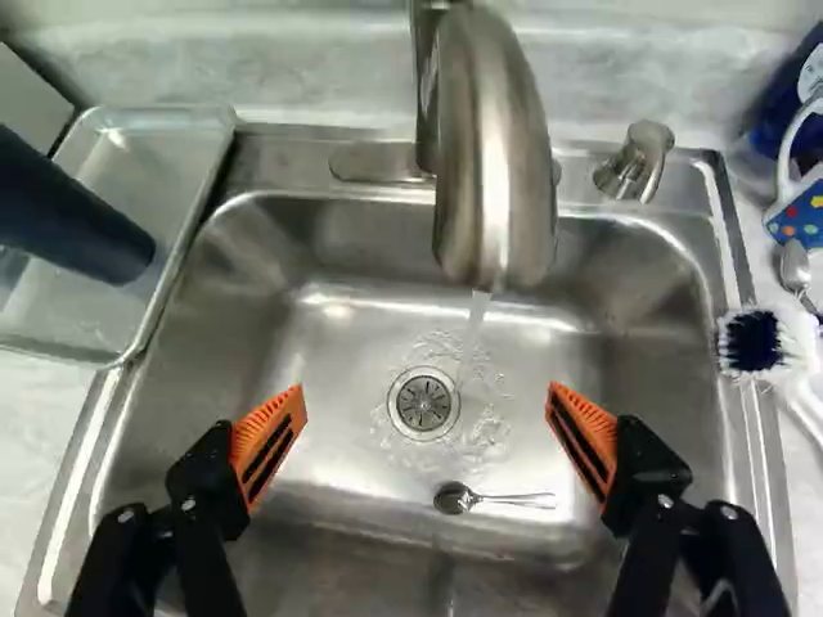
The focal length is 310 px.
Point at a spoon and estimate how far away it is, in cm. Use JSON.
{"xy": [495, 499], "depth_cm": 41.6}
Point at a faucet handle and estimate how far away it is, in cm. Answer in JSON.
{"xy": [637, 160], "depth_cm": 28.8}
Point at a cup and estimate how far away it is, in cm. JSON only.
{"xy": [77, 219], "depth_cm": 25.8}
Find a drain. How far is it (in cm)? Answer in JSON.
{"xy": [423, 402], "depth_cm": 46.8}
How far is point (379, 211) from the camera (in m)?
0.362
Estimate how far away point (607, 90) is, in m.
0.320
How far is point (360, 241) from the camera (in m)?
0.418
